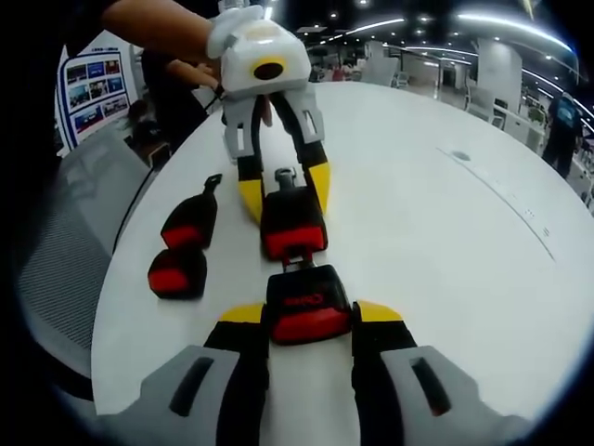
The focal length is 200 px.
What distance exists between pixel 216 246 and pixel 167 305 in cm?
7.8

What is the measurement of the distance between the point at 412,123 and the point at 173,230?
0.559 meters

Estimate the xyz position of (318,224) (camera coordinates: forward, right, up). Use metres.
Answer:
(0.146, 0.012, -0.003)

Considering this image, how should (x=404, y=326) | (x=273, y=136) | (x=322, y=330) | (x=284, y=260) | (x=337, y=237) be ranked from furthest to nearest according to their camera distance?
(x=273, y=136)
(x=337, y=237)
(x=284, y=260)
(x=322, y=330)
(x=404, y=326)

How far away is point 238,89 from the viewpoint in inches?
4.95

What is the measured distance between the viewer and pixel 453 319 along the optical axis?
0.319 feet

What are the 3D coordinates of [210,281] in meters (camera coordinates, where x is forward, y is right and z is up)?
(0.151, -0.080, -0.052)

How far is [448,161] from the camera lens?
26.0 cm

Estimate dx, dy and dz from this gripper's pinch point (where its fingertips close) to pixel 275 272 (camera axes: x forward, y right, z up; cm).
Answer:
(2.7, -2.6, 2.0)

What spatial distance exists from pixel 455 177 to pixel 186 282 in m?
0.353

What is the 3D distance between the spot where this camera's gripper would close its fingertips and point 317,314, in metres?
0.026

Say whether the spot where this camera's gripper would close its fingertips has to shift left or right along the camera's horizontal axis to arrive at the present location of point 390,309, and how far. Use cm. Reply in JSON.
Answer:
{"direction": "right", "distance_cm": 4.2}

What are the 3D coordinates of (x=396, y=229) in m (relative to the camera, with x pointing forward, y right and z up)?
(0.170, 0.089, -0.008)

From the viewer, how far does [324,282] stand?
0.120 m

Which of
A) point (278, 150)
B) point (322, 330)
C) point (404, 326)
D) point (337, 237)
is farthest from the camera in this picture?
point (278, 150)

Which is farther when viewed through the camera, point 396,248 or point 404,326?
point 396,248

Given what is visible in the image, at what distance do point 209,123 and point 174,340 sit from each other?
82.6 cm

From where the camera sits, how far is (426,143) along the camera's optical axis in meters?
0.318

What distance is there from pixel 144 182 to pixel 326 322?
0.454 m

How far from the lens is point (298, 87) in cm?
15.3

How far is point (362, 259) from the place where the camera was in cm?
15.2

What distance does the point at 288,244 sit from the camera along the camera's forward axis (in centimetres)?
14.7

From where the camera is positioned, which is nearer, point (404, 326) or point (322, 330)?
point (404, 326)

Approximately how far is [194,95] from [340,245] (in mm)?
1227

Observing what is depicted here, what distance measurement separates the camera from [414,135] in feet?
1.155

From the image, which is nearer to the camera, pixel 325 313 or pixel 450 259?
pixel 325 313

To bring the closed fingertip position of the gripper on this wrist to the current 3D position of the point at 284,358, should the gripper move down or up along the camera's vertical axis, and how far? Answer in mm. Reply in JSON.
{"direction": "down", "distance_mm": 25}
